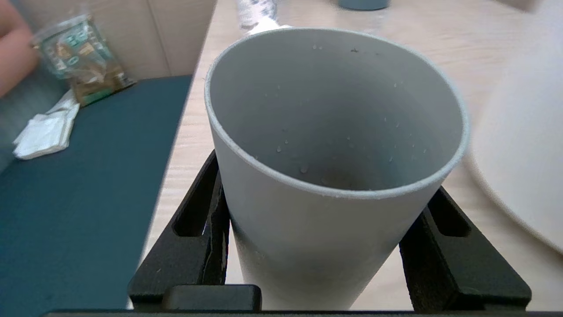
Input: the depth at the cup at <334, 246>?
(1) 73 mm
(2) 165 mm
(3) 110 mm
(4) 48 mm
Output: (1)
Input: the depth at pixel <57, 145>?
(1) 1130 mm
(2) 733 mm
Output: (2)
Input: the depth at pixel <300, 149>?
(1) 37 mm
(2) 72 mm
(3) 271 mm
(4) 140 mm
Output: (4)
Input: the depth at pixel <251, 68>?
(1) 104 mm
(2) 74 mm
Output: (1)
